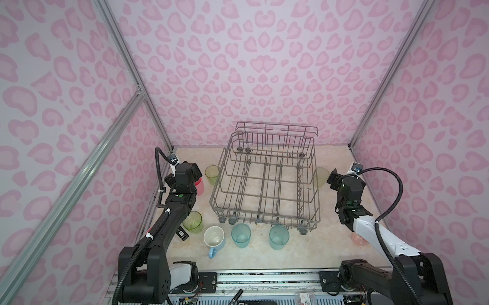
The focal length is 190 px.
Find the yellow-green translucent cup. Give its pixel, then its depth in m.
(212, 177), 0.980 m
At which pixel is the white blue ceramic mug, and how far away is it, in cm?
(212, 234), 78.1 cm
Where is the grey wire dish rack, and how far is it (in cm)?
(265, 172), 105.2 cm
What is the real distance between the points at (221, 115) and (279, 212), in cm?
62.1
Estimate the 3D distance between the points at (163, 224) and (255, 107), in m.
0.771
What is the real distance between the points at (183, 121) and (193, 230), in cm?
63.1
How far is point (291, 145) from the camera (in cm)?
111.4
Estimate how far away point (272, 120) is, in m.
1.125
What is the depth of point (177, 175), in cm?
63.1
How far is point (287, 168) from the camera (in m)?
1.082
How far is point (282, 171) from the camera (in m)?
1.060
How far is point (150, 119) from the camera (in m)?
1.052
